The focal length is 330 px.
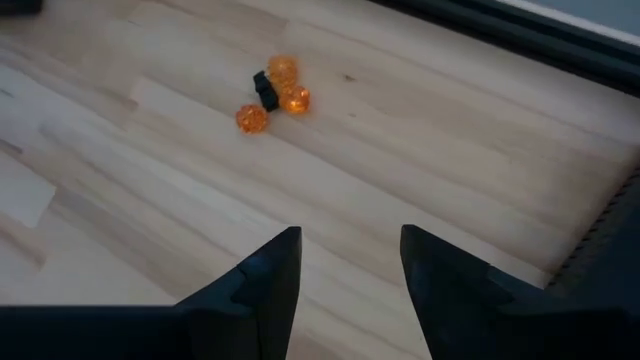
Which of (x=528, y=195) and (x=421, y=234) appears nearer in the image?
(x=421, y=234)

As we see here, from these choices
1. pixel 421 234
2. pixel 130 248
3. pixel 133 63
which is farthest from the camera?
pixel 133 63

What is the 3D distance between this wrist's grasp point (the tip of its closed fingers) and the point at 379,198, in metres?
0.128

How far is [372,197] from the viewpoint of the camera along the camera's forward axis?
0.234m

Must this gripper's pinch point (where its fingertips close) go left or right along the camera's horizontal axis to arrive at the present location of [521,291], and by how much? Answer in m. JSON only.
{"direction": "right", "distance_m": 0.029}

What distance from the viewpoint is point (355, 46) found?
25.4 cm

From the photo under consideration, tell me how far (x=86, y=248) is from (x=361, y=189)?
229 millimetres

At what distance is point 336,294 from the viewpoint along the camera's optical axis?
8.96 inches

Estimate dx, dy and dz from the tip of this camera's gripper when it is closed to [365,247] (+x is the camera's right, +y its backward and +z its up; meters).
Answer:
(0.019, -0.120, -0.028)

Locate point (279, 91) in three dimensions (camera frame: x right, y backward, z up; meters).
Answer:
(-0.033, -0.248, 0.070)

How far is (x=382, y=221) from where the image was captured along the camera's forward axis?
230 millimetres

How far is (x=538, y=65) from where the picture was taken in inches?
9.05

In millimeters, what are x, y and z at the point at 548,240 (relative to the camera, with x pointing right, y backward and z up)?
(148, -212, -38)

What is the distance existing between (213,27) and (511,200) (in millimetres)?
271

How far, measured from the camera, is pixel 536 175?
0.718 feet

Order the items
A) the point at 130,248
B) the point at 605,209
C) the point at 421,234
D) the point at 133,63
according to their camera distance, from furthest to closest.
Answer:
the point at 133,63 → the point at 130,248 → the point at 605,209 → the point at 421,234

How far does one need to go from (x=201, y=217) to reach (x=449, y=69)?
0.219m

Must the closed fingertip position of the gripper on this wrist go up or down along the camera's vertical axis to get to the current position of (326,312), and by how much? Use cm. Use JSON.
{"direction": "down", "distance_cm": 7.3}

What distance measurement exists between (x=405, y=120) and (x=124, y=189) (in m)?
0.232

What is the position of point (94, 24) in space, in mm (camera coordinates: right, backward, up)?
(-212, -297, 146)

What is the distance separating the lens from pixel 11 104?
11.72 inches

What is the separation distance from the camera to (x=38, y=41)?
0.998ft

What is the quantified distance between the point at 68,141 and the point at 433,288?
0.327 metres

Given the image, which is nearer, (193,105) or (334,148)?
(334,148)

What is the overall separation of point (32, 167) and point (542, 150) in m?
0.412

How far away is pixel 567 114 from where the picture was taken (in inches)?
8.73
